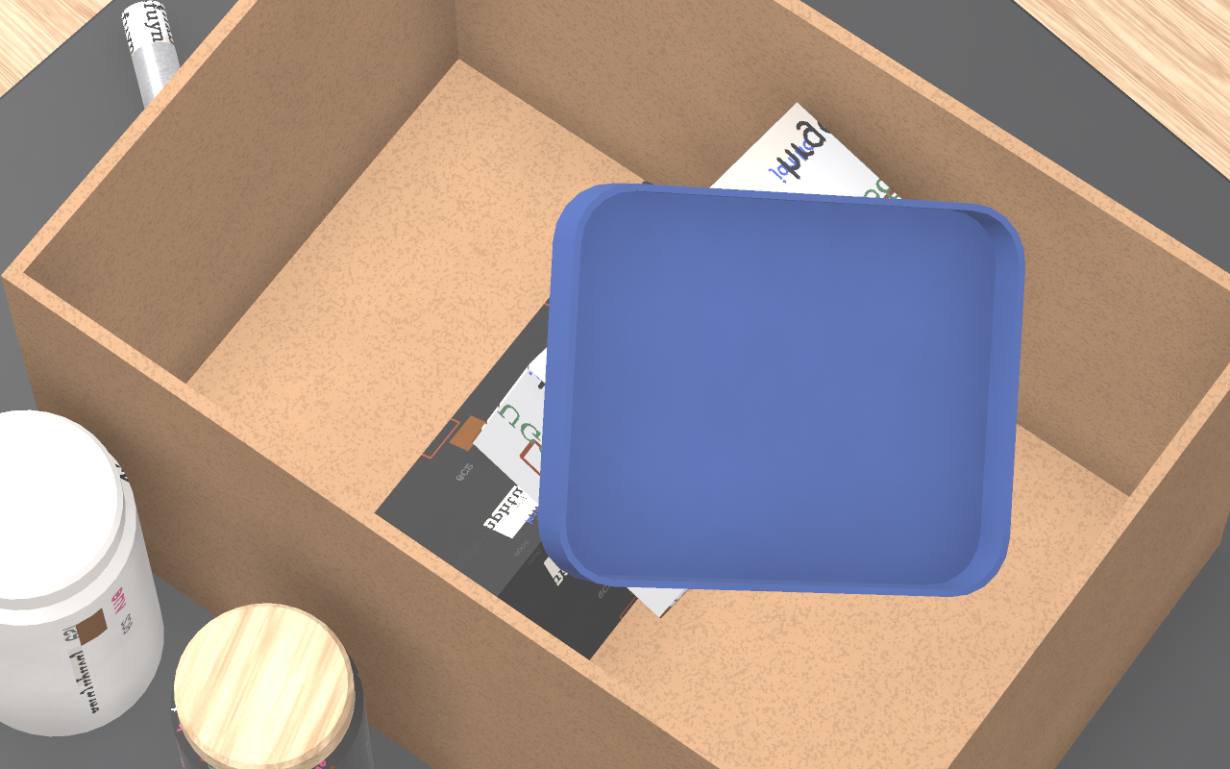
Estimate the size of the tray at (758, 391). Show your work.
Physical span: about 17.4 cm
Edges: (545, 380), (1017, 406)
Apparent span = sqrt((1017 - 545)^2 + (406 - 380)^2) = 473 px
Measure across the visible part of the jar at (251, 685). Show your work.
Physical span: about 6.9 cm
Edges: (173, 685), (361, 685)
Apparent span = 361 - 173 = 188 px
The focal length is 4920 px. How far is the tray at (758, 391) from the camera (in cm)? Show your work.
Distance = focal length * physical span / apparent span = 4920 * 17.4 / 473 = 181.0 cm
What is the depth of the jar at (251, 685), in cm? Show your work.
Distance = focal length * physical span / apparent span = 4920 * 6.9 / 188 = 180.6 cm
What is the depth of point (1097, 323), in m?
1.853
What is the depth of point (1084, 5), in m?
3.025
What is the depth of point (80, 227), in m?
1.787
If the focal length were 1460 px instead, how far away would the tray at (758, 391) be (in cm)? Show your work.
Distance = focal length * physical span / apparent span = 1460 * 17.4 / 473 = 53.7 cm
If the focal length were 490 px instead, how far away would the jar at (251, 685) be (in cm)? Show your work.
Distance = focal length * physical span / apparent span = 490 * 6.9 / 188 = 18.0 cm
